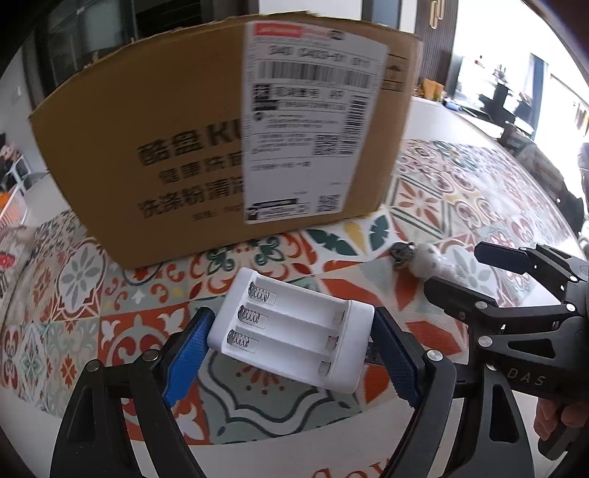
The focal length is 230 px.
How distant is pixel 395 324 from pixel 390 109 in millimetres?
125

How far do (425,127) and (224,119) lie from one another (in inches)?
17.53

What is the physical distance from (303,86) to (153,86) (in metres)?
0.07

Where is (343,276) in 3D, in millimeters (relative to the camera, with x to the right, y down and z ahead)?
(38, 19, 163)

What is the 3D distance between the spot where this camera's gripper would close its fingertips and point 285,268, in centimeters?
4.2

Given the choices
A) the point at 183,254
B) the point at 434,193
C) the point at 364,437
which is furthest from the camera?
the point at 434,193

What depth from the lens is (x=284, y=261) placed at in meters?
0.17

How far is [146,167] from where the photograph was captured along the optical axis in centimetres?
9.9

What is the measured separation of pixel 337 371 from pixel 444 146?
41.1 centimetres

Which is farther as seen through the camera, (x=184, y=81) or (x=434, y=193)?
(x=434, y=193)

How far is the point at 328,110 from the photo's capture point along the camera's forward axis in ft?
0.35

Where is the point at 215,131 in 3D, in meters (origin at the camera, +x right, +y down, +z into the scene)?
(-0.039, -0.060, 0.099)

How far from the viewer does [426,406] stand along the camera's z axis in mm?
46

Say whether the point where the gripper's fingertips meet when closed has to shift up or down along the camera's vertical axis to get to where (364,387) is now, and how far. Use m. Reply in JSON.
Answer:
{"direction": "down", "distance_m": 0.050}

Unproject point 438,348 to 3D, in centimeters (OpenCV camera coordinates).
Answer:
(10.5, 7.0, 12.6)

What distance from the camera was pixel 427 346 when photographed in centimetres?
12.7

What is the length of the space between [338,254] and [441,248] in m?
0.10

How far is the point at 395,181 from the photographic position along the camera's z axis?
9.13 inches

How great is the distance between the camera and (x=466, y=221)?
0.20 m

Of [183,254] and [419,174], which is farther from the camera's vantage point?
[419,174]

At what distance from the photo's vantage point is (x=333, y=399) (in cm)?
11.3

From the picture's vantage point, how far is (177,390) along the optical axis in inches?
2.49

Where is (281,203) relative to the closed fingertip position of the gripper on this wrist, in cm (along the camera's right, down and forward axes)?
(-0.7, -6.6, 2.3)

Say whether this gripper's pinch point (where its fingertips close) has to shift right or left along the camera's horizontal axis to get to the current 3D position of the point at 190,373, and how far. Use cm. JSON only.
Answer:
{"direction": "left", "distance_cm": 4.2}

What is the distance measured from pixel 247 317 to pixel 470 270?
0.20m

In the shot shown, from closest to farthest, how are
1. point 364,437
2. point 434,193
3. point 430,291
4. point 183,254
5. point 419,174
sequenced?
point 364,437 < point 430,291 < point 183,254 < point 434,193 < point 419,174
